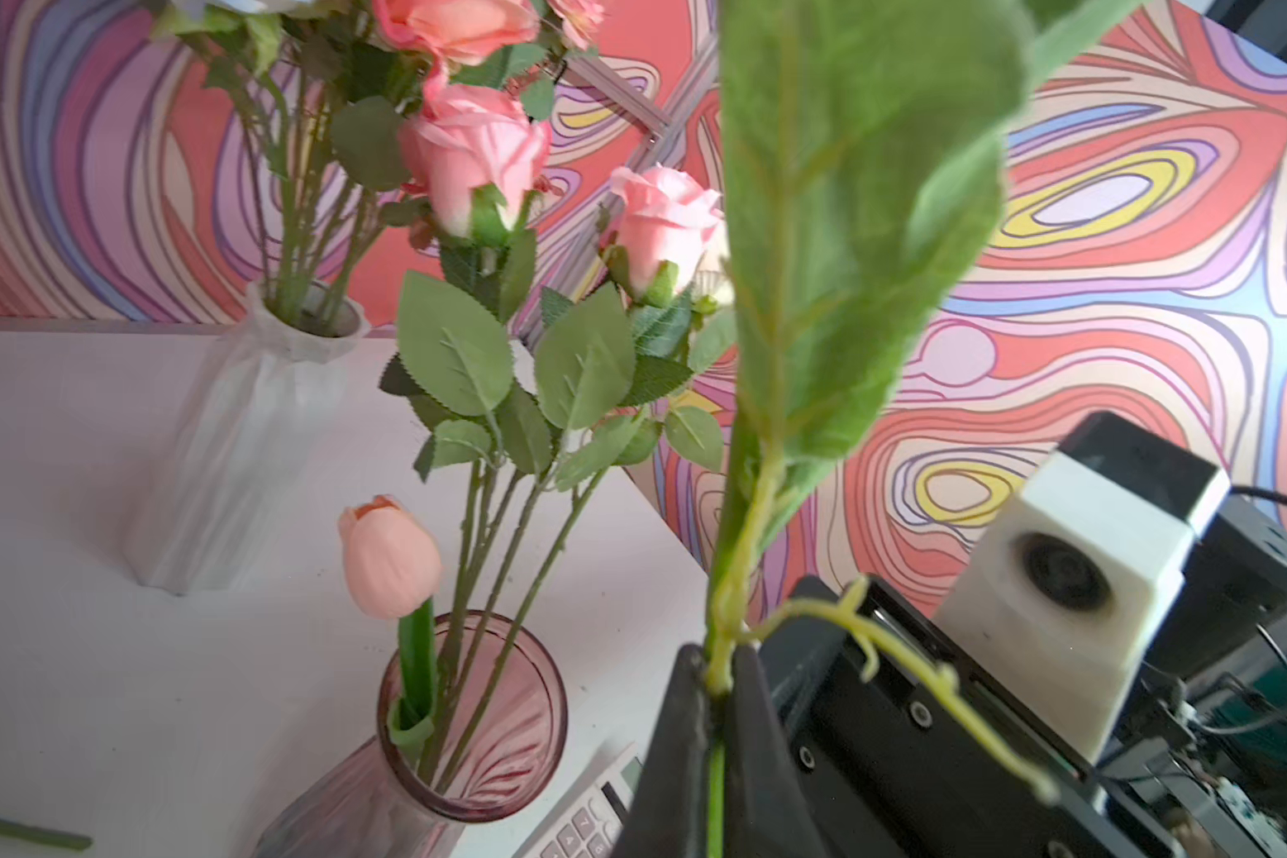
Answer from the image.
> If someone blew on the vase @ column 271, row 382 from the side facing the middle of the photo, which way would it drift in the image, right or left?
left
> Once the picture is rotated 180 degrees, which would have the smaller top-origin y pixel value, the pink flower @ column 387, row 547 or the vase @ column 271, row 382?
the pink flower
